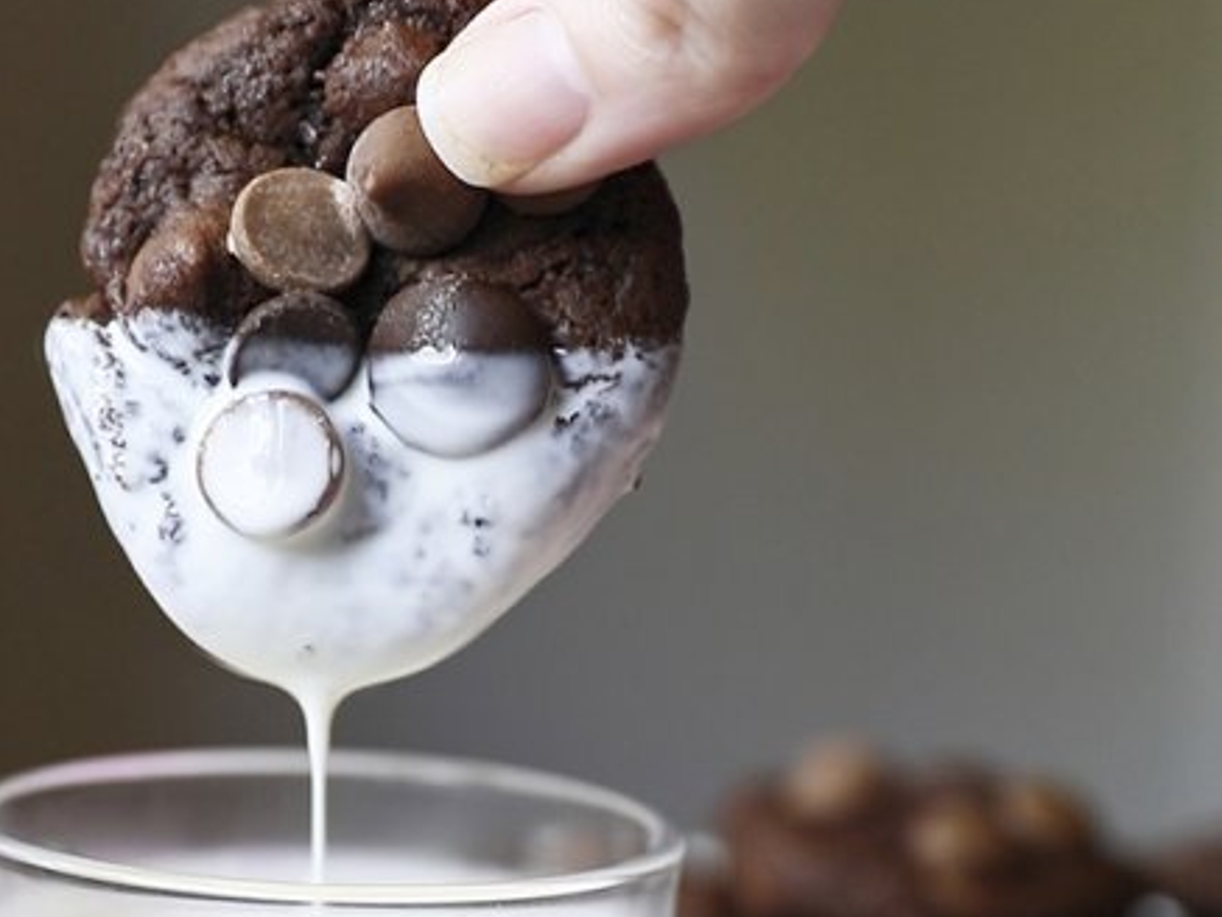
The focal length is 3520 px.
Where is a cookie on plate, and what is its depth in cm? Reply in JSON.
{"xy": [915, 848], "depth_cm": 45.3}
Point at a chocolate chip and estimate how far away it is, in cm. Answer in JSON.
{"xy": [457, 364], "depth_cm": 31.9}
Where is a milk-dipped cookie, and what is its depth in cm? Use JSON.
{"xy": [350, 348], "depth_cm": 32.2}
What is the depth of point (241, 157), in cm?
32.8
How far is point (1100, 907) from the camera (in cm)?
44.7
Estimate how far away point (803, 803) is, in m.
0.47
